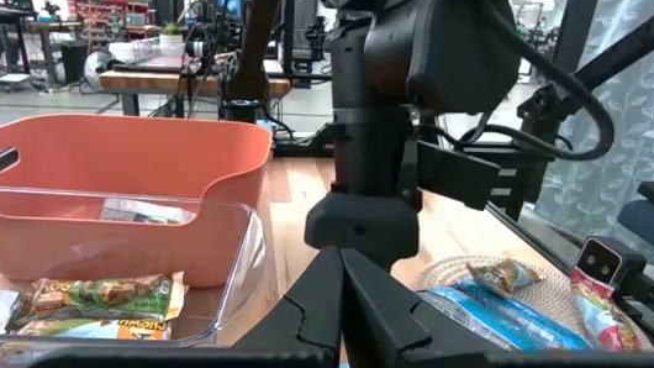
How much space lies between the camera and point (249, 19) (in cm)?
56.5

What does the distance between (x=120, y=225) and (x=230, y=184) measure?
101 millimetres

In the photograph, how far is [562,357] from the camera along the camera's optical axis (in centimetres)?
3.5

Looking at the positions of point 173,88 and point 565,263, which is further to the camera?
point 173,88

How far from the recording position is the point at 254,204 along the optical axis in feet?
1.20

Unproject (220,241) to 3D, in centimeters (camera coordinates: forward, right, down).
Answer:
(34.6, -9.4, 5.1)

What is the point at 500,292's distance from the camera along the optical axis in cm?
35.5

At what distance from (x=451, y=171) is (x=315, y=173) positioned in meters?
0.42

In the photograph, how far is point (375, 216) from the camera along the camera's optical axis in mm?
240

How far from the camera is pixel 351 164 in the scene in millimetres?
283

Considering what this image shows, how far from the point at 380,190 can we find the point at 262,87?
0.47 m

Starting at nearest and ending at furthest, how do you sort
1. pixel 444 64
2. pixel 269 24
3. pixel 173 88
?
1. pixel 444 64
2. pixel 269 24
3. pixel 173 88

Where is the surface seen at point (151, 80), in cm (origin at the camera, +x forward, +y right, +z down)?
(184.8, -82.4, -48.2)

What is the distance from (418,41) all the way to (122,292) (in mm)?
293

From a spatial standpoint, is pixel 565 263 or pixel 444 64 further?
pixel 565 263

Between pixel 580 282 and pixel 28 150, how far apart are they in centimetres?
59.3

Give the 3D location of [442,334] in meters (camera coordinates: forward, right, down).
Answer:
(0.061, 0.018, 0.023)

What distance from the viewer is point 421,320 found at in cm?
6.5

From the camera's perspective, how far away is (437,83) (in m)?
0.20

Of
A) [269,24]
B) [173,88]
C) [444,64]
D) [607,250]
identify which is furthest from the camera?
[173,88]

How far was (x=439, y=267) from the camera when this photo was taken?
42.4cm

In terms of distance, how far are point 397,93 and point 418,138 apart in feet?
0.26
